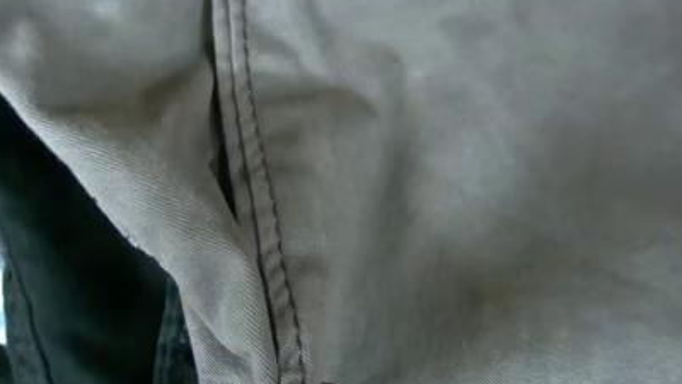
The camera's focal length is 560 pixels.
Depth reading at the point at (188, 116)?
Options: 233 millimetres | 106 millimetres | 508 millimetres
106 millimetres
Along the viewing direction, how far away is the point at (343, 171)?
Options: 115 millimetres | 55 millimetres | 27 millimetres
115 millimetres
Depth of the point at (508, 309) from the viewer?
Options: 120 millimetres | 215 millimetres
120 millimetres
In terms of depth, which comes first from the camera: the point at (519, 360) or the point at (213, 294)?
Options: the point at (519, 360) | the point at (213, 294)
the point at (213, 294)
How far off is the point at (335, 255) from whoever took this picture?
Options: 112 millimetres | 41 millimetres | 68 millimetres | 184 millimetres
112 millimetres
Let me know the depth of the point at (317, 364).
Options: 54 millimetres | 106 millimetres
106 millimetres
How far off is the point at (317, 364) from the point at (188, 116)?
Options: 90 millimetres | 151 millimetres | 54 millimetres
54 millimetres
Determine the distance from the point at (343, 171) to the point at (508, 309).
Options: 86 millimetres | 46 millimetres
46 millimetres
